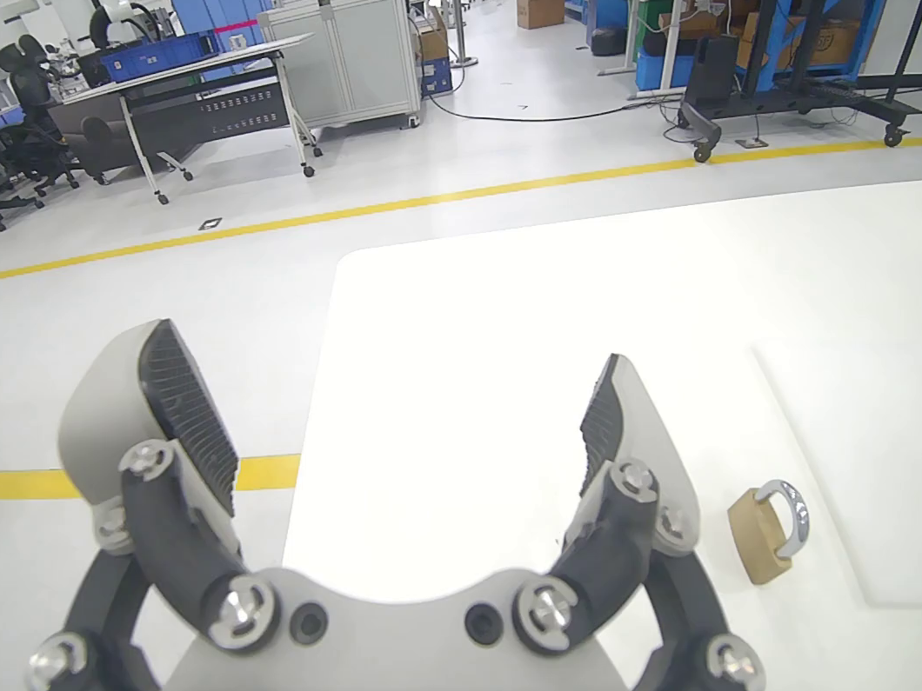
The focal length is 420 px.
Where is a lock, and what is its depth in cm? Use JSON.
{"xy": [764, 535], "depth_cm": 21.5}
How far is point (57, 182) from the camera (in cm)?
387.4
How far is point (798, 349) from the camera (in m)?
0.32
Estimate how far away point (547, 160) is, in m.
2.25
